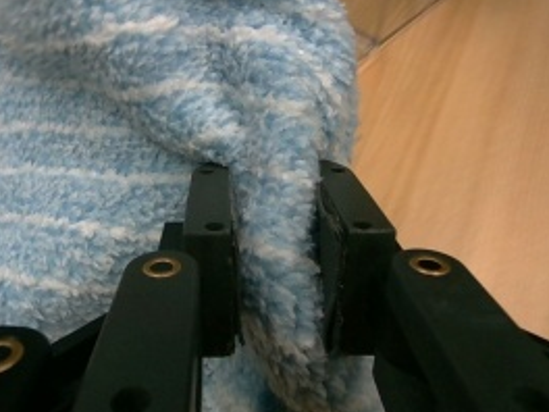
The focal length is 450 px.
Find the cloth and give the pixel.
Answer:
(111, 148)

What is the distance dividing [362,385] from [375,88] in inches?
7.23

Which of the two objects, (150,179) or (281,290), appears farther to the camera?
(150,179)

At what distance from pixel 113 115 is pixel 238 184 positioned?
0.283 ft

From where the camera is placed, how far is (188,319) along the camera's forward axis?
0.062 meters

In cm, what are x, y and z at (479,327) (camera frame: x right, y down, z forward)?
(2.7, 1.6, 6.3)

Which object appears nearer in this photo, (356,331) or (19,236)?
(356,331)

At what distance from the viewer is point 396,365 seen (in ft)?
0.246

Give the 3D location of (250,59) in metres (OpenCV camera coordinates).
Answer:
(-0.007, -0.040, 0.124)

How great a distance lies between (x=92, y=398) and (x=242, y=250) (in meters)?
0.053

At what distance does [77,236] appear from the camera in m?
0.161

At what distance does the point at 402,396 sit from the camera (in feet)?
0.237

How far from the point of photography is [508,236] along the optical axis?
0.195m

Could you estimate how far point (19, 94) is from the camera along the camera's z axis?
0.590 ft

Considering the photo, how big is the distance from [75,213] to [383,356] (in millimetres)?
130

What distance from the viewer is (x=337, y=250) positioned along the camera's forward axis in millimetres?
85

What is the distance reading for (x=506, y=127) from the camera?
231 millimetres
